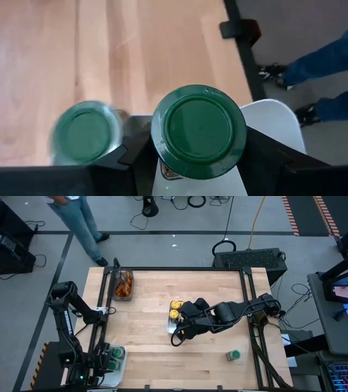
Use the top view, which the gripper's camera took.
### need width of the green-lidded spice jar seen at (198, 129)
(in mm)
43 millimeters

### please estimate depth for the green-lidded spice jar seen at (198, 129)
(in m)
0.079 meters

